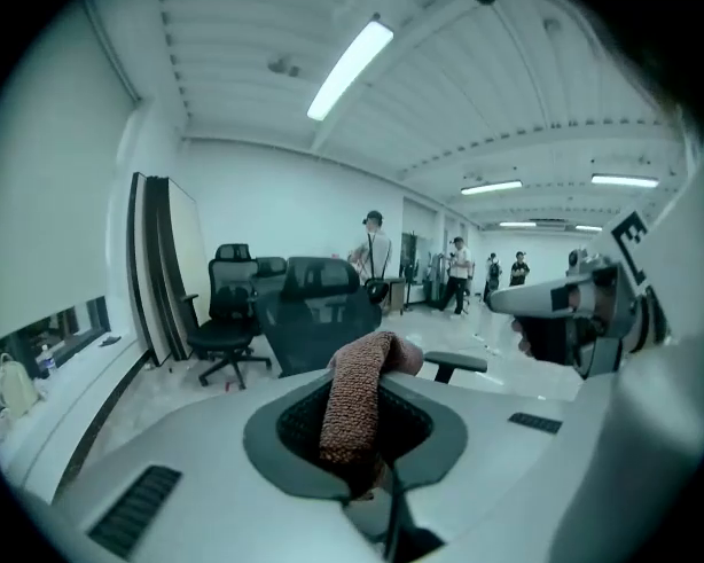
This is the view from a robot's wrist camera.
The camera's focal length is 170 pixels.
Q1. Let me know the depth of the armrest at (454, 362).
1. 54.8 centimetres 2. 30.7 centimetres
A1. 1.

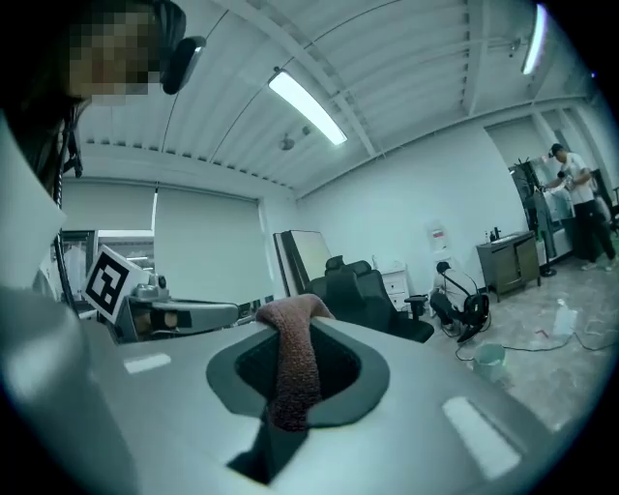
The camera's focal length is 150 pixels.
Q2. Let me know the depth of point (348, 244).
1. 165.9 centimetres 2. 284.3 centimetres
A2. 2.

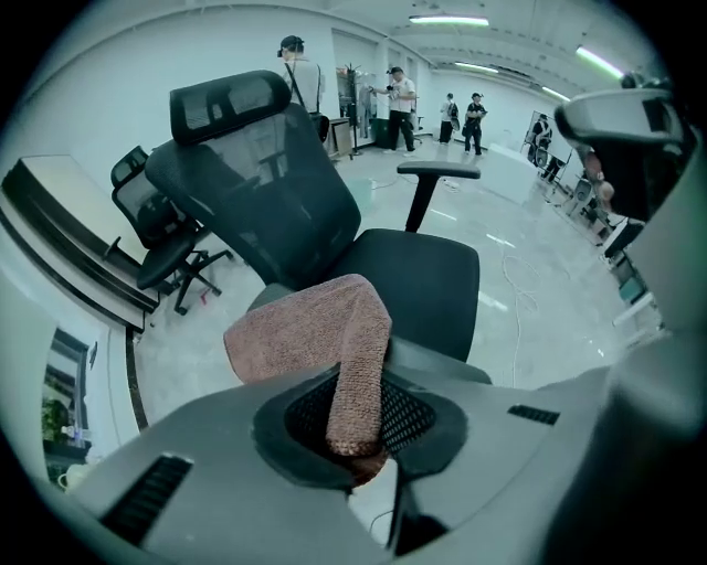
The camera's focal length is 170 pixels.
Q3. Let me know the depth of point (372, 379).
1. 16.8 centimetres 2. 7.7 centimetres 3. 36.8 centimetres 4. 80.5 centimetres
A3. 2.

